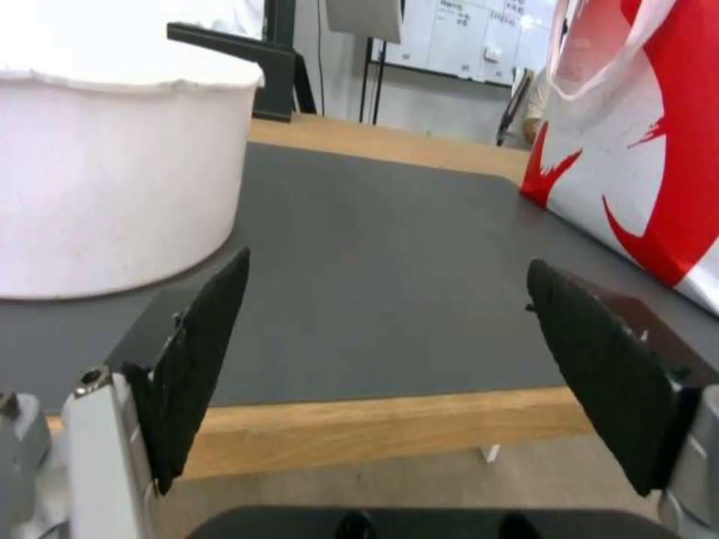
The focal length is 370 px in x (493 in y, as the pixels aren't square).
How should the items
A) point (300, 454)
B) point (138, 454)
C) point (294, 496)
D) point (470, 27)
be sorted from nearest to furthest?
point (138, 454), point (300, 454), point (294, 496), point (470, 27)

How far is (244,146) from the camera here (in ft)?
0.840

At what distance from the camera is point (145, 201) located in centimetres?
19.3

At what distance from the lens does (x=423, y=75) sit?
3.049 meters

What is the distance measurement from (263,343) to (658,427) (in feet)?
0.546

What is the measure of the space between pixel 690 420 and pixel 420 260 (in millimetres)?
237

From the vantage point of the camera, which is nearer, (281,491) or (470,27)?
(281,491)

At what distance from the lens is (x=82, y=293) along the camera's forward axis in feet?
0.637

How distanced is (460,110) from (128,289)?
3390 mm

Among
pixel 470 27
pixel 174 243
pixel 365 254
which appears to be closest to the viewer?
pixel 174 243

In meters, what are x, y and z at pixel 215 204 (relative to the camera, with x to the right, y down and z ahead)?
(-0.096, -0.032, 0.239)

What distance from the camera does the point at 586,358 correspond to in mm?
99

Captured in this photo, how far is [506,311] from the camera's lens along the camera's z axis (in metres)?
0.270

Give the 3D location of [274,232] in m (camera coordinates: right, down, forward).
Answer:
(-0.071, -0.023, 0.300)

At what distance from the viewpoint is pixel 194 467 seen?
6.21 inches

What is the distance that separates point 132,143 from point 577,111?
441 millimetres

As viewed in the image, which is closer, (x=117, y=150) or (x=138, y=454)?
(x=138, y=454)

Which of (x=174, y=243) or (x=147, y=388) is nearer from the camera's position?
(x=147, y=388)

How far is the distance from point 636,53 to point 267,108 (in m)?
0.524

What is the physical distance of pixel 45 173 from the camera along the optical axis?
0.163m

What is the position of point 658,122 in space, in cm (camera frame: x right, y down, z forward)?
(27.5, -10.2, 33.3)

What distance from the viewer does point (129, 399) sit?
0.073 m

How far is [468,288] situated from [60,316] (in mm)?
261
